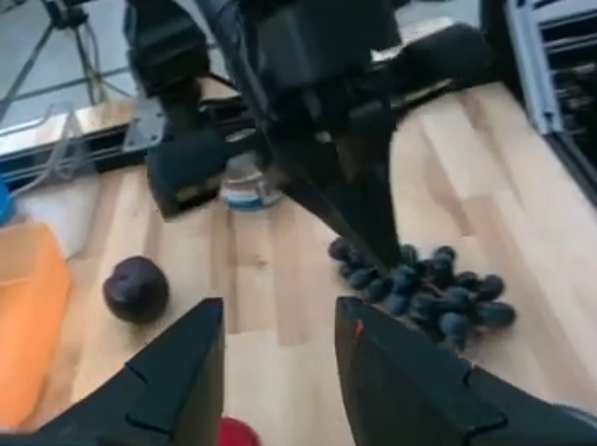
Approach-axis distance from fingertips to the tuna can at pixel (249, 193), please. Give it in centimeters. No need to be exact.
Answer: 43 centimeters
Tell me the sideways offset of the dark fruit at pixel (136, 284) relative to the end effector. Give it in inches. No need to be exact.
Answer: 4 inches to the left
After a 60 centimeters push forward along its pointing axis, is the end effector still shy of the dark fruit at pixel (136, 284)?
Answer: no
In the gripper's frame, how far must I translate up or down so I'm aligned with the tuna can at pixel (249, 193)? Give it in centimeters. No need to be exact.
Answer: 11 centimeters down
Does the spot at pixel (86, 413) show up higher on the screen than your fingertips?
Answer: no
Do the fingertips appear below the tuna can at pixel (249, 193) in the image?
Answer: yes
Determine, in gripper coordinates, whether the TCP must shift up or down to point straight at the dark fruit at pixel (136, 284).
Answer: down
